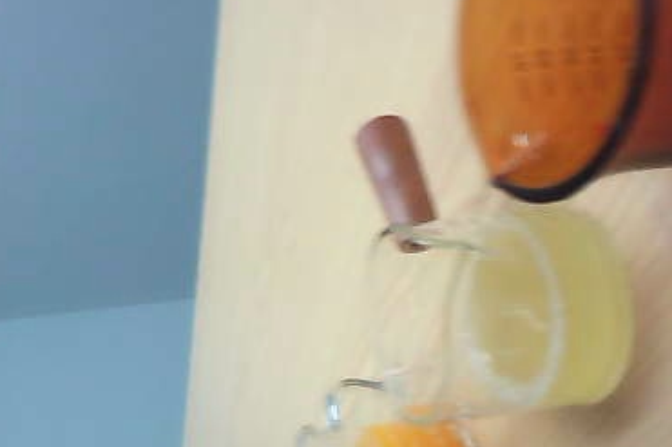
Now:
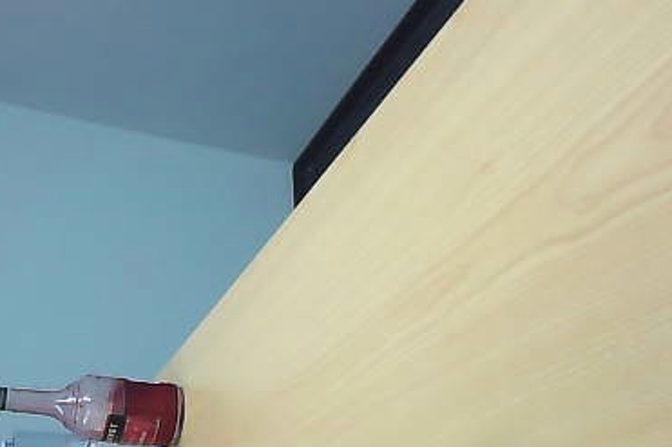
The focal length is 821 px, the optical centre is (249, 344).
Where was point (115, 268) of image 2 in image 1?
[163, 426]
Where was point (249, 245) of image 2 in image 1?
hidden
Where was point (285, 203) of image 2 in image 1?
hidden
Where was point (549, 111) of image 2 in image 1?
[242, 249]
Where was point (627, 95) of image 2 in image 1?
[257, 233]
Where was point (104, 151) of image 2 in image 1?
[130, 328]
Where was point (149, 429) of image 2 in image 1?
out of view
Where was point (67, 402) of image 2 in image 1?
out of view
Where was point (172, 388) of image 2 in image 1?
out of view
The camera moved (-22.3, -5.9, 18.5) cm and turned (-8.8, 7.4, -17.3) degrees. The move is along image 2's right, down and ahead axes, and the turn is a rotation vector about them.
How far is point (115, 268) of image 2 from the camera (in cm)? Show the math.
Match in image 1: (163, 426)
Lens distortion: small
With the camera's turn undone = (163, 426) rotated by (8.8, -7.4, 17.3) degrees = (53, 256)
Shift in x = 53 - 115 = -62 px
Pixels from centre = 53 - 249 = -196 px
Depth = (focal length · move right - pixels from centre · move ahead) / shift = (821 · (-22.3) - (-196) · 18.5) / (-62) = (-18308.3 - (-3626)) / (-62) = -14682.3 / (-62) = 236.8 cm
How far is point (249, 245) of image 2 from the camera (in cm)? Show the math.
Match in image 1: hidden, so can't triangulate
Depth by eye ≈ 262.1 cm
